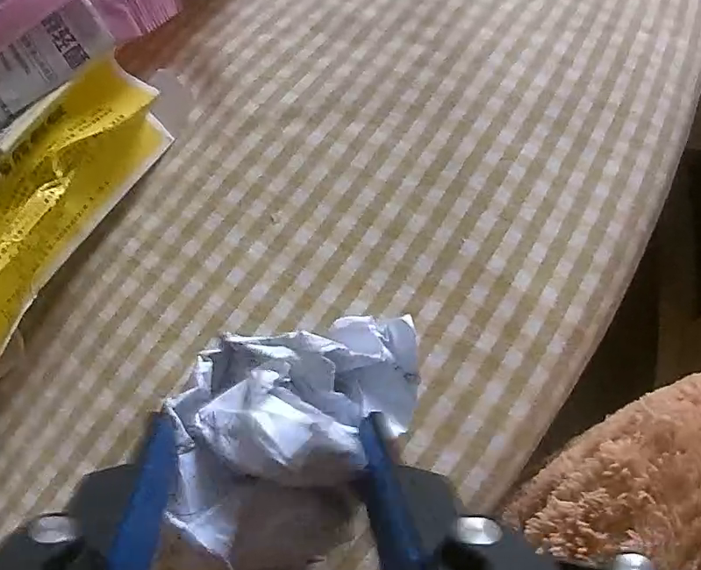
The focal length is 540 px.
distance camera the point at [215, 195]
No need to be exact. Around 8 in.
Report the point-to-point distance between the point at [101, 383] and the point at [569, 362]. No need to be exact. 6 in or so.
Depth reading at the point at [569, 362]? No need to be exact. Around 6 in.
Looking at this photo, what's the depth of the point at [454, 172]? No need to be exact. Depth: 7 in.
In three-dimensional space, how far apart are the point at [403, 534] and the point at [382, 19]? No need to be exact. Around 8 in.
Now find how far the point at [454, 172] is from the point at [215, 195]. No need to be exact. ~3 in
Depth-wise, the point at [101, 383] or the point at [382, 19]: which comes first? The point at [101, 383], by the look of it.
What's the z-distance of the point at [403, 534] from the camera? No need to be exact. Depth: 3 in.
